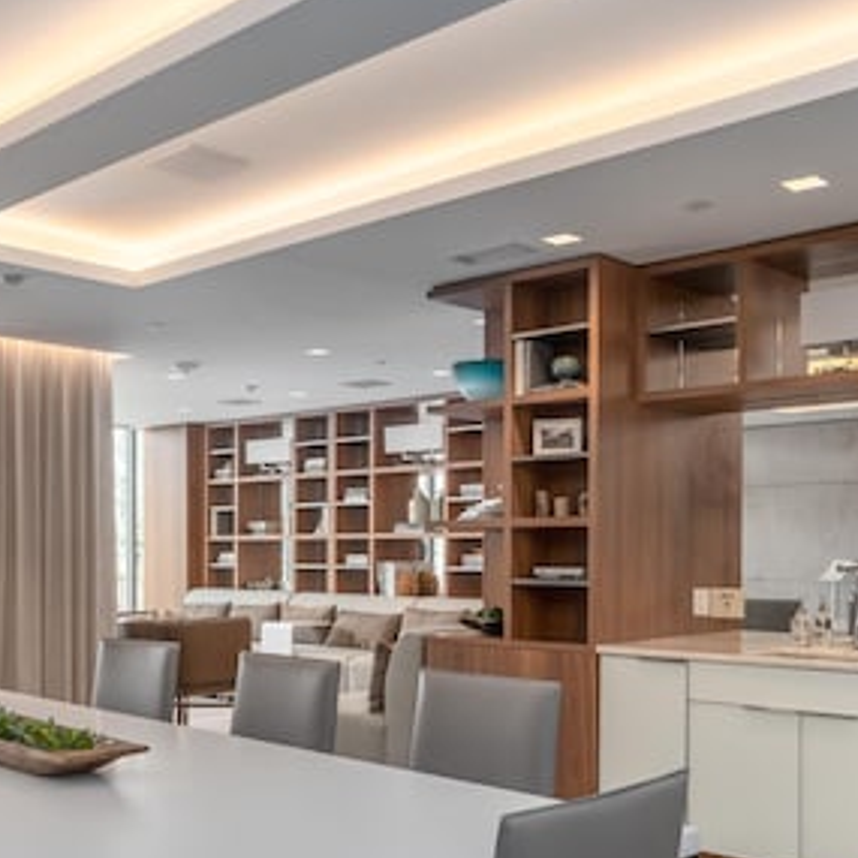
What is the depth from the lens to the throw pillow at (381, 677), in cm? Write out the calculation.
Edges: (384, 643), (375, 713)
Actual span parallel to the image plane: about 36.7 cm
Span in pixels = sqrt((384 - 375)^2 + (713 - 643)^2) = 71 px
Focal length: about 1170 px
Depth = focal length * actual span / span in pixels = 1170 * 36.7 / 71 = 604.8 cm
